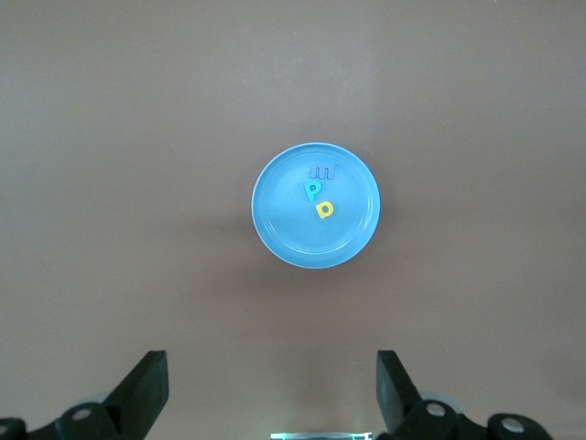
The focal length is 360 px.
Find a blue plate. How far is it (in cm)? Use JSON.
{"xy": [316, 199], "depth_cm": 55.7}
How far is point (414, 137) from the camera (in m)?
0.54
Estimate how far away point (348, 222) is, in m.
0.56
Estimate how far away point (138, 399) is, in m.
0.12
